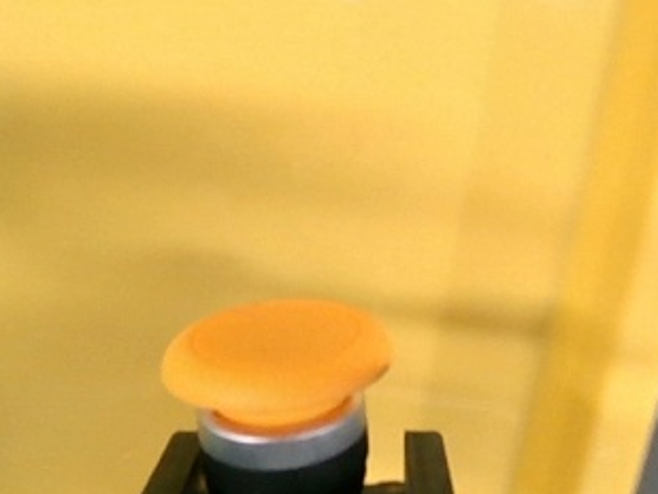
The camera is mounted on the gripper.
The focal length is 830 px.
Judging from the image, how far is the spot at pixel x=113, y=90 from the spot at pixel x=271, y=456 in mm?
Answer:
122
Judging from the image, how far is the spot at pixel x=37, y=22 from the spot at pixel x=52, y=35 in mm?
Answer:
5
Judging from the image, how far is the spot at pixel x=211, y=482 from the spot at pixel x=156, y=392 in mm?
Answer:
111
